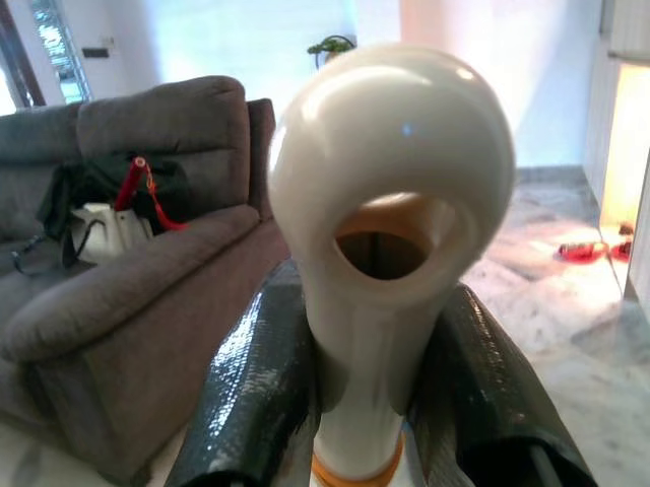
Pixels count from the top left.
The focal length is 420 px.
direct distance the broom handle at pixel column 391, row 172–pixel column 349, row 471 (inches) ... 2.8
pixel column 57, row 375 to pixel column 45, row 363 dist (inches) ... 1.4
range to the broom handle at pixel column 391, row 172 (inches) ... 2.8
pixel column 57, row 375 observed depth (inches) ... 33.1
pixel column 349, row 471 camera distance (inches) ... 3.8
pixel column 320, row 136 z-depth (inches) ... 2.8
